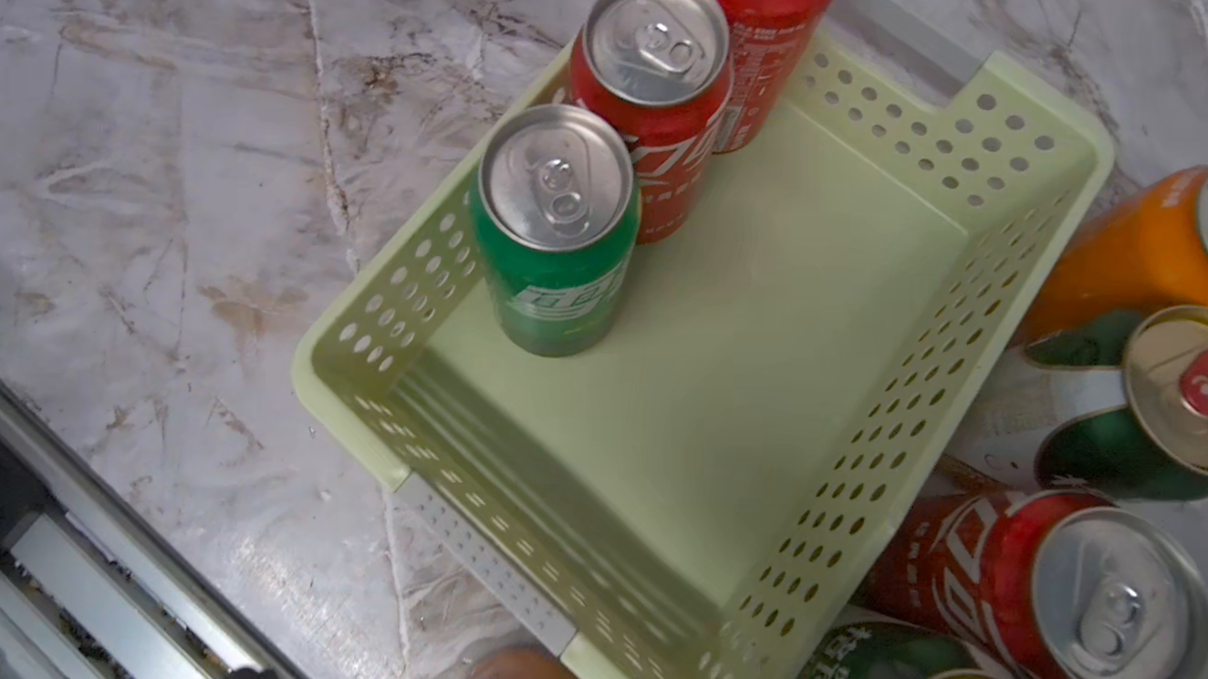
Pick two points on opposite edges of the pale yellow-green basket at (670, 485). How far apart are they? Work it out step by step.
True size ≈ 29.0 cm
Opposite edges: (494, 589), (891, 5)
Size in pixels = √((891 - 494)² + (589 - 5)²) = 706 px
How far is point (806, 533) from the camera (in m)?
0.266
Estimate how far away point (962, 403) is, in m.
0.233
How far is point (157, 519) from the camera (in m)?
0.303
